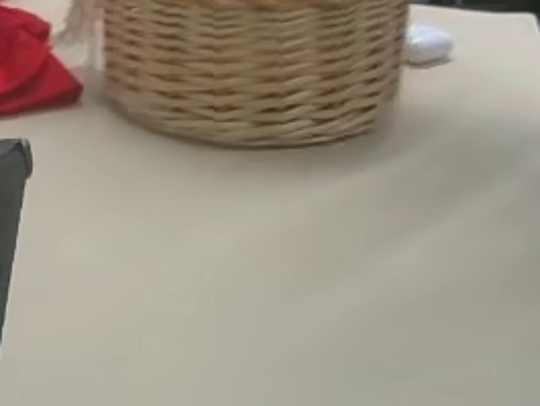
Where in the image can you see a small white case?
(428, 41)

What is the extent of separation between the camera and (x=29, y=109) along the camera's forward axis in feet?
1.744

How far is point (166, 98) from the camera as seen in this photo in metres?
0.491

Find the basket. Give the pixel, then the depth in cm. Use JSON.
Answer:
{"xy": [253, 49], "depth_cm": 45.5}

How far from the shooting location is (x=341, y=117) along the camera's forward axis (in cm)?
49.0

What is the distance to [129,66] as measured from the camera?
49.9cm

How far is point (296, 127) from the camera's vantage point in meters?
0.482
